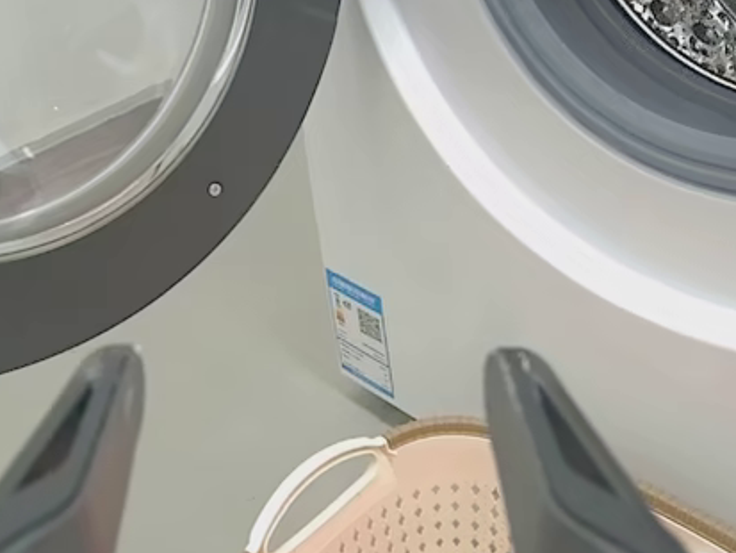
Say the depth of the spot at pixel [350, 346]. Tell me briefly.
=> Approximately 26.9 inches.
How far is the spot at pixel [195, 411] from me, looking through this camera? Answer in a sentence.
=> I'd say 29.1 inches.
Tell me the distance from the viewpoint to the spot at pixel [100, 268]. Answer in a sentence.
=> It's roughly 17.4 inches from the lens.
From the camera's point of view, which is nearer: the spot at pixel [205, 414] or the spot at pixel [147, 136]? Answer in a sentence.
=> Pretty sure it's the spot at pixel [147, 136].
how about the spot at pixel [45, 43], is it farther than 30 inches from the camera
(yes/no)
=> No.
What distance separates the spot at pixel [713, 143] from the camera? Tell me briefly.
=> Maybe 16.6 inches.
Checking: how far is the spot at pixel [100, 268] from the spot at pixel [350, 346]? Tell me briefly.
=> Approximately 11.0 inches.
